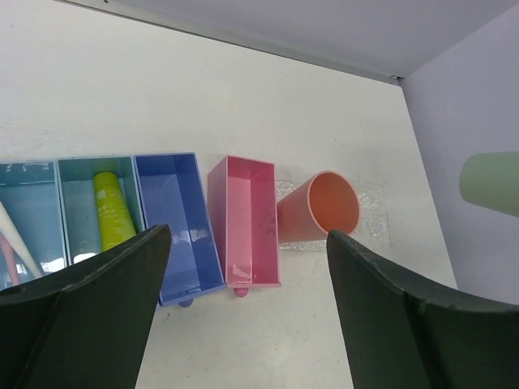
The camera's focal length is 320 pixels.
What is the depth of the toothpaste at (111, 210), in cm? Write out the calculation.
Real size ~ 3.1 cm
Endpoints: (97, 212), (127, 208)
Size in pixels = sqrt((127 - 97)**2 + (212 - 208)**2) = 30 px
Distance = focal length * real size / size in pixels = 320 * 3.1 / 30 = 33.1 cm
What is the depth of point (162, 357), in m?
0.38
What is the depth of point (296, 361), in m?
0.46
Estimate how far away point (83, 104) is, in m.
0.41
